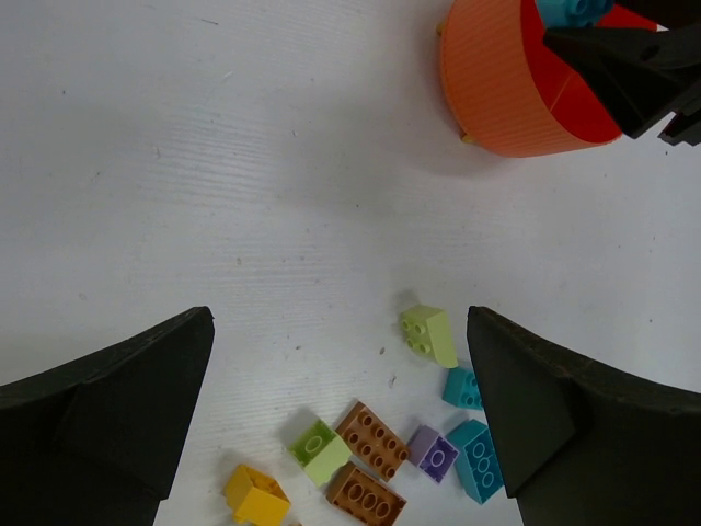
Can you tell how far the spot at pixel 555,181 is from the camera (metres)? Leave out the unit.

0.421

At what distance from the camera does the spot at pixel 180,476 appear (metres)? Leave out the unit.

0.268

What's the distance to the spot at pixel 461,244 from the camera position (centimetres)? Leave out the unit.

36.7

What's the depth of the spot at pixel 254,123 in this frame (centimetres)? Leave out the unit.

27.7

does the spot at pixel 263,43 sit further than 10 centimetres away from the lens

Yes

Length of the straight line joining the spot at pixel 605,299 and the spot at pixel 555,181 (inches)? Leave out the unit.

6.0

